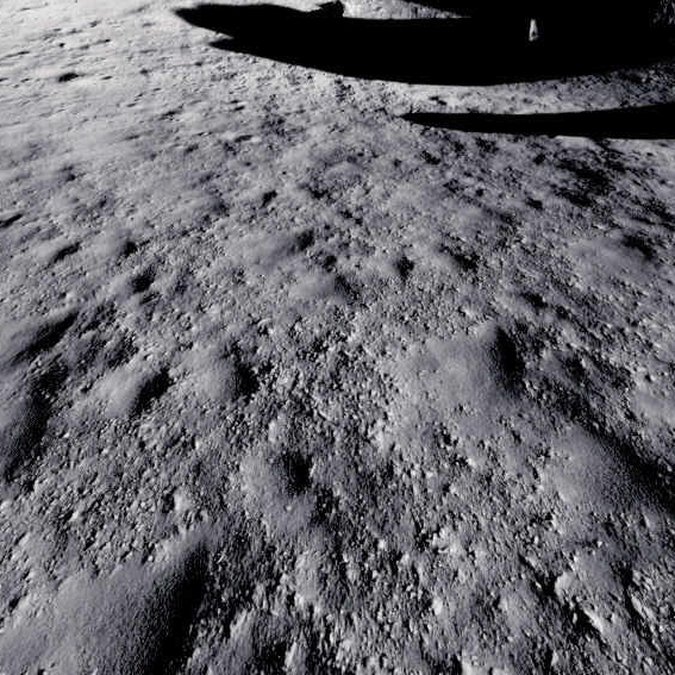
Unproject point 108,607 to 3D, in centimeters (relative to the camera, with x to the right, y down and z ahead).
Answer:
(-164, 195, 275)

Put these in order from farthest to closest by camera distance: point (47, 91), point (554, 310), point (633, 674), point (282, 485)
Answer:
point (47, 91), point (554, 310), point (282, 485), point (633, 674)

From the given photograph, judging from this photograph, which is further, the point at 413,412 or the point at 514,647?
the point at 413,412

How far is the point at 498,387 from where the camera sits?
4.17m

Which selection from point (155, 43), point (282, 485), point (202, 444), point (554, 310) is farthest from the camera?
point (155, 43)

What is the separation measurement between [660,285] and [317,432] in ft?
18.1

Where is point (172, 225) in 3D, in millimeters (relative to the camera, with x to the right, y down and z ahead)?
(-3205, -2168, 7484)

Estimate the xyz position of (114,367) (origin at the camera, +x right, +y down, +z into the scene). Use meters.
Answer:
(-2.67, 0.36, 4.62)

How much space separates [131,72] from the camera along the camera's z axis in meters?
16.4

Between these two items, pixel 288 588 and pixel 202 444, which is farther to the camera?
pixel 202 444

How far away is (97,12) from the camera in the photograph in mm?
21343

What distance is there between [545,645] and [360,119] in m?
15.8

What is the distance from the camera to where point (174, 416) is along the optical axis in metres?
4.03

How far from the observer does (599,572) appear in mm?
2750

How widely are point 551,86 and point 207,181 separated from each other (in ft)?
63.5

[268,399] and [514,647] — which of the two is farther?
[268,399]

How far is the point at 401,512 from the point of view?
3134mm

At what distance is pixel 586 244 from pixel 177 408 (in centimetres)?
698

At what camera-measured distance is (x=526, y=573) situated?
2.76 meters

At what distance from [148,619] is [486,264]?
6.09 m

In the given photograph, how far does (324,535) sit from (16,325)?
5.10 m

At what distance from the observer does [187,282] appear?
595 centimetres

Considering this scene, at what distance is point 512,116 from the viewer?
15626 mm
